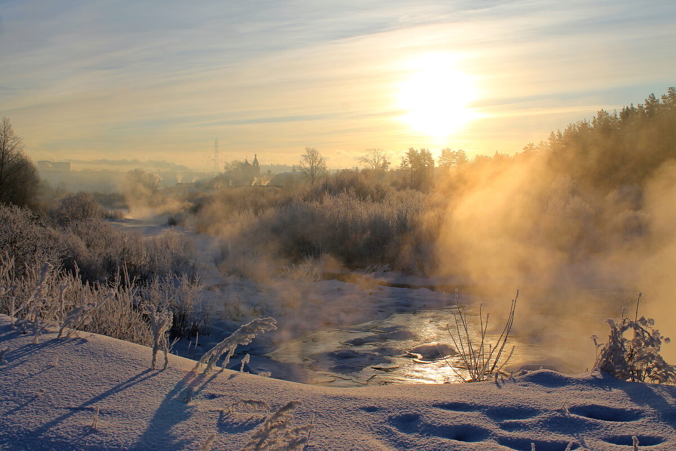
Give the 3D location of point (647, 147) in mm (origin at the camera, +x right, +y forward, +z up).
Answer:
(18386, 28406, 4634)

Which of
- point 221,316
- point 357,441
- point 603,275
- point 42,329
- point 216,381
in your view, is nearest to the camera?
point 357,441

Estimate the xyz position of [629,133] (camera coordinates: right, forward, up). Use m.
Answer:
(17.94, 29.44, 5.63)

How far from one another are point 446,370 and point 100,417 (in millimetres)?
3444

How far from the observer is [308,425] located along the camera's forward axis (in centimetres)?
181

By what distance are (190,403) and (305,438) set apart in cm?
83

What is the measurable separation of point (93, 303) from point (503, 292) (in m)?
6.96

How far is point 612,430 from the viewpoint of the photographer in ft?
7.13

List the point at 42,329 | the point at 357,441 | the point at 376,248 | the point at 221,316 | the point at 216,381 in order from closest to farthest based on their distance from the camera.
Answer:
the point at 357,441, the point at 216,381, the point at 42,329, the point at 221,316, the point at 376,248

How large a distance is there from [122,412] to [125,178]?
73.3 metres

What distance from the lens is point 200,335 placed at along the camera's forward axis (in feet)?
20.9

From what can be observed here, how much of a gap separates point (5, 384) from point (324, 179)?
811 inches

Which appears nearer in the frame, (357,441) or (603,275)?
(357,441)

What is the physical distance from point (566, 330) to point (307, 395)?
4956 millimetres

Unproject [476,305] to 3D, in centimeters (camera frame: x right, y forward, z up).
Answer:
(231, 795, -132)

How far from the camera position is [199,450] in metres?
1.87

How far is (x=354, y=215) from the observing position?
13.3 meters

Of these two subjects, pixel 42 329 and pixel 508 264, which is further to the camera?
pixel 508 264

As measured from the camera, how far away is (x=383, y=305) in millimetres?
7945

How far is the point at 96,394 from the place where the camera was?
2.35m

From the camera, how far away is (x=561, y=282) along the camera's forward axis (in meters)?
9.48

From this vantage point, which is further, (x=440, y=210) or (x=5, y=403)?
(x=440, y=210)

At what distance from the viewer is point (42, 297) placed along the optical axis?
3.57m
